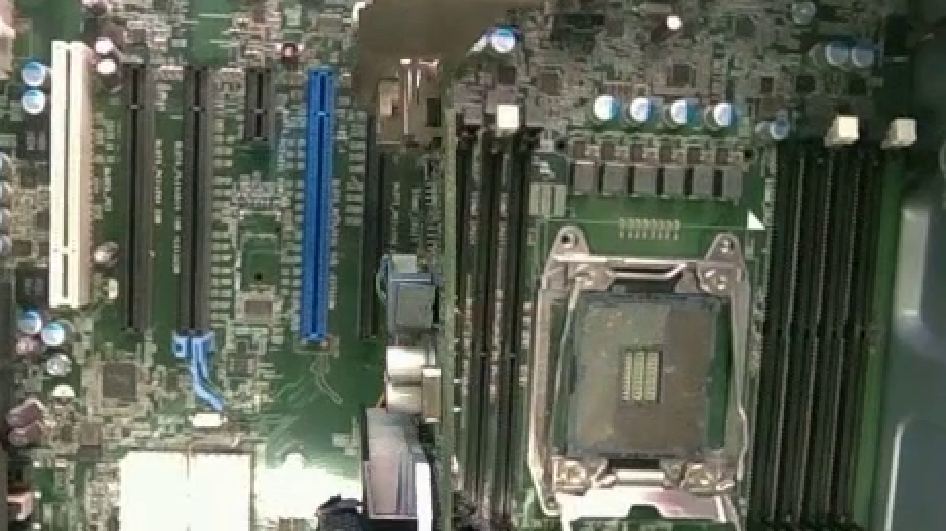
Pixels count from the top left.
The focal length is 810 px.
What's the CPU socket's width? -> 3.0 inches
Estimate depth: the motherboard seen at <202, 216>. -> 10.8 inches
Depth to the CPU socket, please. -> 11.2 inches
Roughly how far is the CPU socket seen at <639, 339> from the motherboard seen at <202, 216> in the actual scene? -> 6.2 inches
